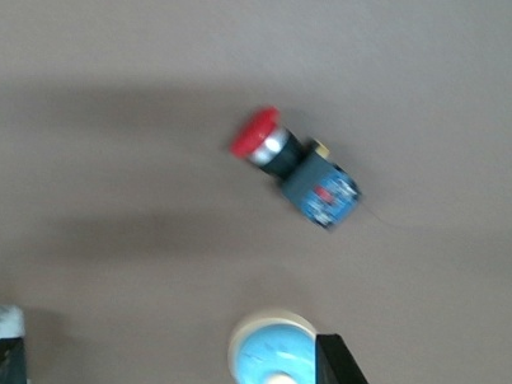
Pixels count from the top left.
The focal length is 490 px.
With 20 centimetres more along my pointing direction, would I still be short of the red-capped button at (263, 123)?
a: Yes
b: No
b: No

What lateral offset do the fingertips have to make up to be aligned with the red-capped button at (263, 123)?
a: left by 4.8 centimetres
b: right by 4.8 centimetres
b: right by 4.8 centimetres

Vertical misalignment, gripper frame, to the red-capped button at (263, 123): how much and which way?
a: down by 6.9 centimetres
b: up by 6.9 centimetres
b: up by 6.9 centimetres

